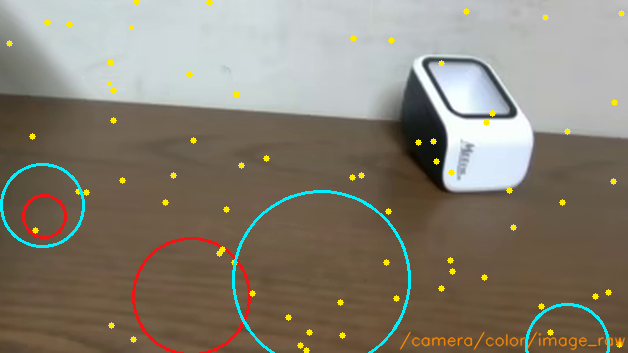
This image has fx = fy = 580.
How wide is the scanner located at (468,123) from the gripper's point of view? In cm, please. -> 11.9
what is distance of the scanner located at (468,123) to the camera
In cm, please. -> 48.3
